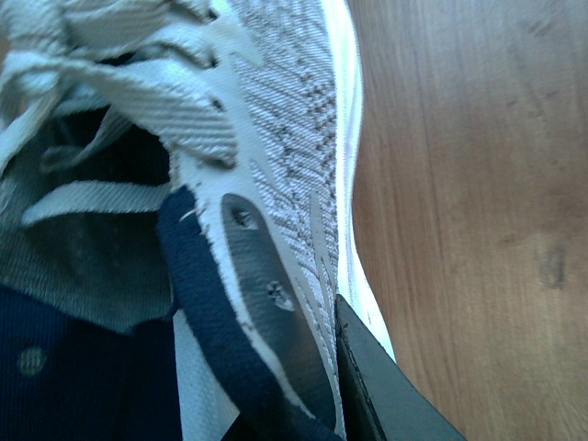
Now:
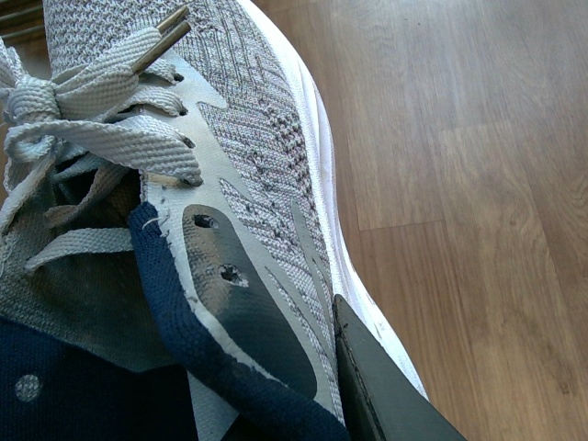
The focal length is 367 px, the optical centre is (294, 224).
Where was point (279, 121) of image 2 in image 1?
moved
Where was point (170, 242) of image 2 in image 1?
moved
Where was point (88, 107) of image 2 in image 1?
moved
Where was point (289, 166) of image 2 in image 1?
moved
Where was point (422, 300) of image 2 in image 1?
[492, 265]
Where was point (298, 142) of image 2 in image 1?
moved
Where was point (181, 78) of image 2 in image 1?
moved
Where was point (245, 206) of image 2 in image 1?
moved
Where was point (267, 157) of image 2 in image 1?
moved
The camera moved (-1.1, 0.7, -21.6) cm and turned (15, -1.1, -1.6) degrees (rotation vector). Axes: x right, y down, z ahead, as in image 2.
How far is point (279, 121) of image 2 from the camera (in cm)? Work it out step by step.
Match in image 1: it moved, so can't triangulate
Depth by eye ≈ 10.6 cm
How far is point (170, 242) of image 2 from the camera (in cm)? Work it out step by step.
Match in image 1: it moved, so can't triangulate
Depth by eye ≈ 6.9 cm
